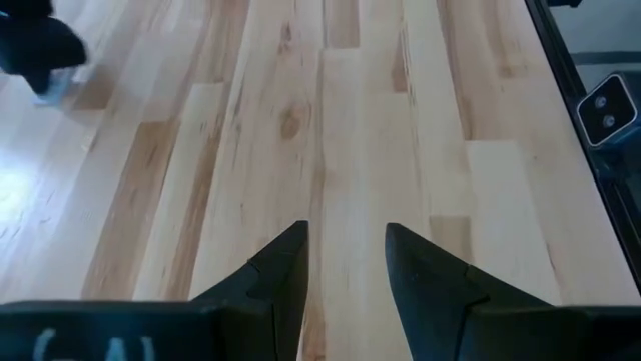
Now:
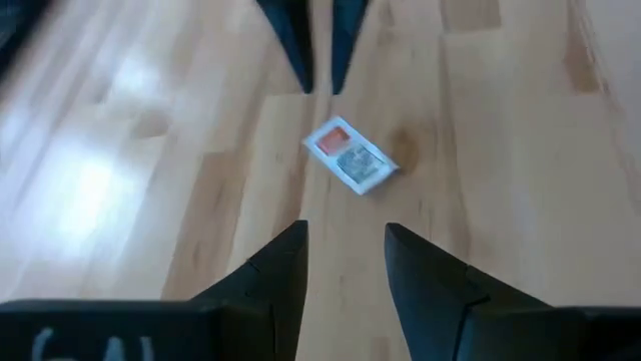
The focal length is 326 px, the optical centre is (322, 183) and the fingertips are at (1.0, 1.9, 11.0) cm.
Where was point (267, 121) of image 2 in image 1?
[194, 100]
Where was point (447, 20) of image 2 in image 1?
[326, 39]
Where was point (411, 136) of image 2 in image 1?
[294, 116]
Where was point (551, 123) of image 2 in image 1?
[378, 111]
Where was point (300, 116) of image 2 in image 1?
[220, 97]
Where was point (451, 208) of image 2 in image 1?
[315, 158]
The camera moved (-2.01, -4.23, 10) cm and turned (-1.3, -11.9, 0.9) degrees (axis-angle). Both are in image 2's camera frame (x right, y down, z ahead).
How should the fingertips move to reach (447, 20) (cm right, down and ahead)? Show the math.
Same point in image 1: (326, 39)
Lens distortion: small
Without the rotation = (326, 39) rotated by (1.3, 11.9, -0.9) degrees = (393, 26)
Parallax in x = 393 - 447 = -54 px
Pixels from centre = 393 - 322 = 71 px
Depth = (focal length * move right - pixels from centre * move ahead) / parallax = (326 * (-2.01) - 71 * 10) / (-54) = (-655.26 - 710) / (-54) = -1365.26 / (-54) = 25.3 cm
Right of the camera: about 9.7 cm
Down from the camera: about -12.9 cm
Offset = (right, down, depth) - fingertips = (9.7, -12.9, 25.3) - (1.0, 1.9, 11.0) = (8.7, -14.8, 14.3) cm
If I closed now, would that point be between the fingertips? no
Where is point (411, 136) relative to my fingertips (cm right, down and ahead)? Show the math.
Same point in image 1: (294, 116)
Lens distortion: small
Without the rotation = (294, 116) rotated by (1.3, 11.9, -0.9) degrees = (361, 108)
Parallax in x = 361 - 411 = -50 px
Pixels from centre = 361 - 322 = 39 px
Depth = (focal length * move right - pixels from centre * move ahead) / parallax = (326 * (-2.01) - 39 * 10) / (-50) = (-655.26 - 390) / (-50) = -1045.26 / (-50) = 20.9 cm
Right of the camera = (x - centre x) * depth / focal length = (411 - 322) * 20.9 / 326 = 5.7 cm
Down from the camera = (y - centre y) * depth / focal length = (136 - 183) * 20.9 / 326 = -3.0 cm
Offset = (right, down, depth) - fingertips = (5.7, -3.0, 20.9) - (1.0, 1.9, 11.0) = (4.7, -4.9, 9.9) cm
If I closed now, would that point be between the fingertips? no
